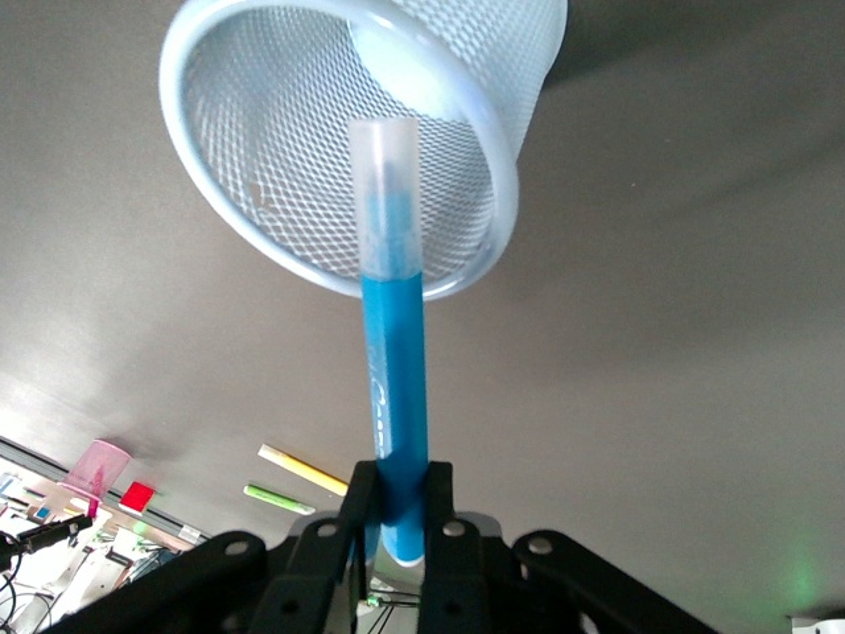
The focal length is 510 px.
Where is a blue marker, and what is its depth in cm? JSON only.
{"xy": [394, 383], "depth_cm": 13.0}
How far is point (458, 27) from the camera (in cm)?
10.1
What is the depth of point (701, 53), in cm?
16.4
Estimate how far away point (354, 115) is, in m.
0.179
